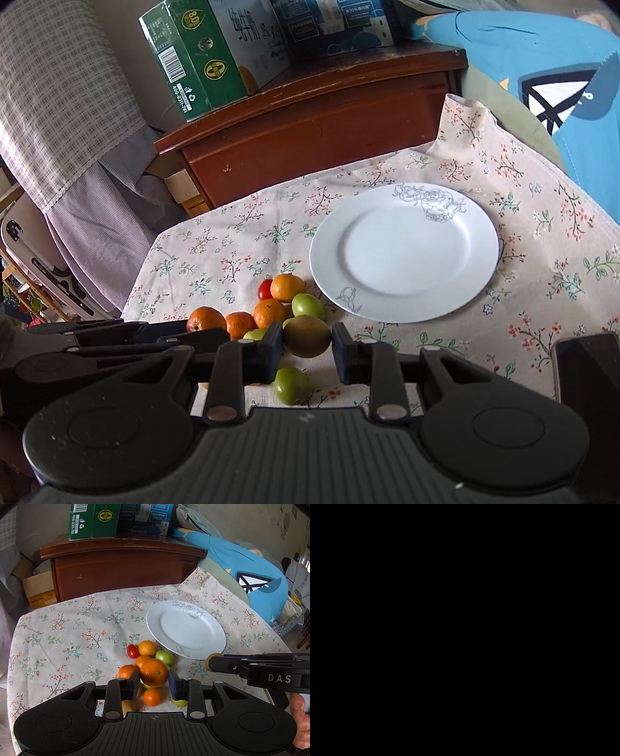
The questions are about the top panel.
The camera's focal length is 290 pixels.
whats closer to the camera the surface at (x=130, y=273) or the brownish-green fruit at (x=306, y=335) The brownish-green fruit at (x=306, y=335).
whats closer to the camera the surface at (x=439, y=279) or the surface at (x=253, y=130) The surface at (x=439, y=279).
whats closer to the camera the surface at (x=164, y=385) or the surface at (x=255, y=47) The surface at (x=164, y=385).
